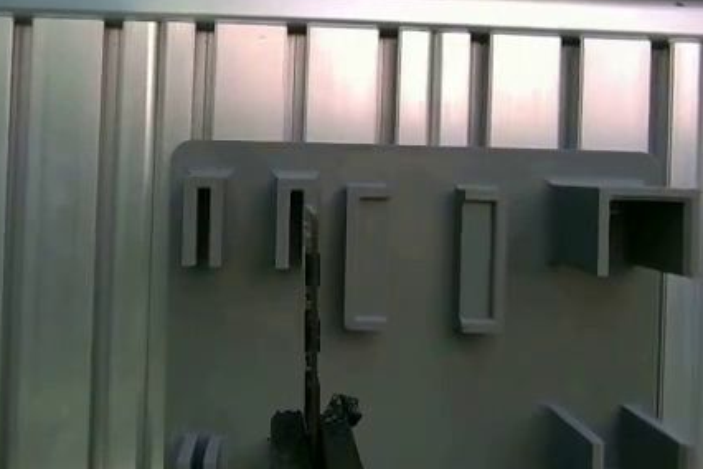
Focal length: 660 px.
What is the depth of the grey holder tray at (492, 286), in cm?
27.9
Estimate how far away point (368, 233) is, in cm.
26.6
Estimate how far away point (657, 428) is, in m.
0.250
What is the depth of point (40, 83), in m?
0.281
